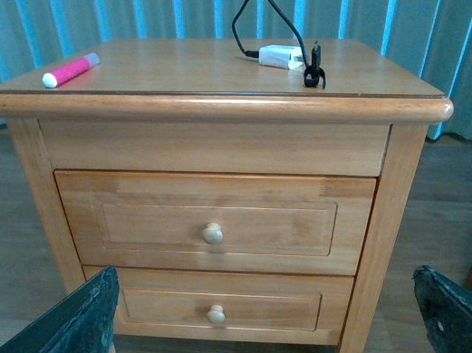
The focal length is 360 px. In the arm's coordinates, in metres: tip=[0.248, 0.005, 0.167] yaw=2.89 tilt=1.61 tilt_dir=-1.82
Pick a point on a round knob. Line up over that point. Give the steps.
Round knob: at (213, 234)
Going straight down, the gripper lands: below the picture
Offset right in the picture ≈ -0.035 m
Offset up in the picture ≈ 0.276 m
Picture right, in the arm's axes = (cos(yaw), sin(yaw)) = (cos(2.89), sin(2.89)) = (-0.969, 0.249)
Picture up, in the arm's axes = (-sin(yaw), cos(yaw)) = (-0.249, -0.969)
Move = offset right × picture right + offset up × picture up = -0.035 × (-0.969, 0.249) + 0.276 × (-0.249, -0.969) = (-0.035, -0.276) m
New position = tip + move = (0.248, 0.005) + (-0.035, -0.276) = (0.213, -0.271) m
Distance to move = √((-0.035)² + (-0.276)²) = 0.278 m
Lined up before moving (within 0.02 m)? 0.278 ≥ 0.02, so no
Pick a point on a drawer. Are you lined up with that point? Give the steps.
Drawer: at (134, 220)
Going straight down, the gripper lands: below the picture
Offset right in the picture ≈ -0.133 m
Offset up in the picture ≈ 0.300 m
Picture right, in the arm's axes = (cos(yaw), sin(yaw)) = (cos(2.89), sin(2.89)) = (-0.969, 0.249)
Picture up, in the arm's axes = (-sin(yaw), cos(yaw)) = (-0.249, -0.969)
Move = offset right × picture right + offset up × picture up = -0.133 × (-0.969, 0.249) + 0.300 × (-0.249, -0.969) = (0.054, -0.324) m
New position = tip + move = (0.248, 0.005) + (0.054, -0.324) = (0.302, -0.319) m
Distance to move = √(0.054² + (-0.324)²) = 0.328 m
Lined up (within 0.02 m)? 0.328 ≥ 0.02, so no
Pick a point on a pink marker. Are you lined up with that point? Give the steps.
Pink marker: at (58, 76)
Going straight down, the gripper lands: below the picture
Offset right in the picture ≈ -0.197 m
Offset up in the picture ≈ 0.325 m
Picture right, in the arm's axes = (cos(yaw), sin(yaw)) = (cos(2.89), sin(2.89)) = (-0.969, 0.249)
Picture up, in the arm's axes = (-sin(yaw), cos(yaw)) = (-0.249, -0.969)
Move = offset right × picture right + offset up × picture up = -0.197 × (-0.969, 0.249) + 0.325 × (-0.249, -0.969) = (0.110, -0.364) m
New position = tip + move = (0.248, 0.005) + (0.110, -0.364) = (0.358, -0.359) m
Distance to move = √(0.110² + (-0.364)²) = 0.380 m
Lined up (within 0.02 m)? 0.380 ≥ 0.02, so no
